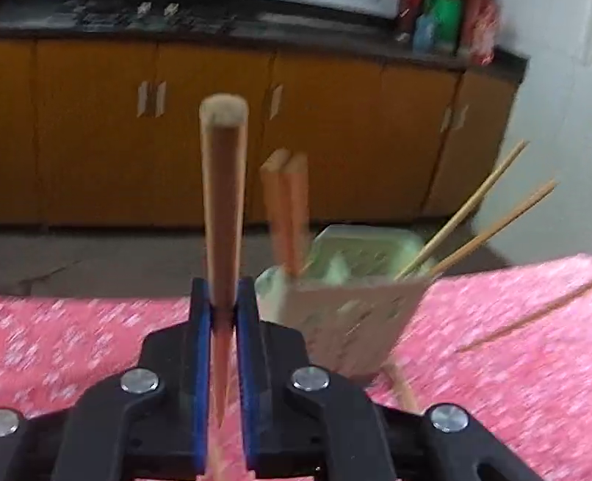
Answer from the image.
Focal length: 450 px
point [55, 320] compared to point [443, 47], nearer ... point [55, 320]
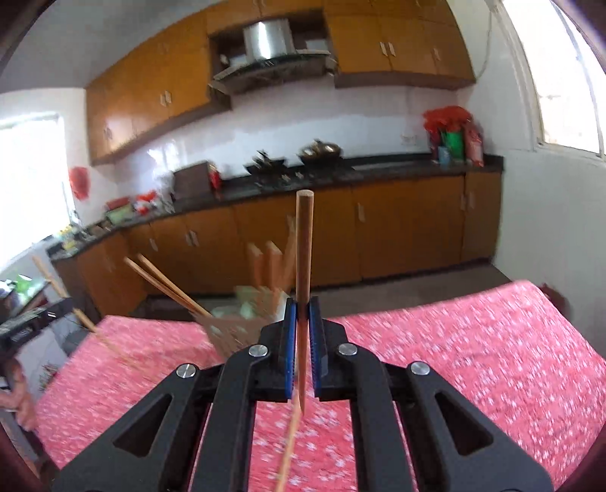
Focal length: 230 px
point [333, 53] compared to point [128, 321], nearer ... point [128, 321]
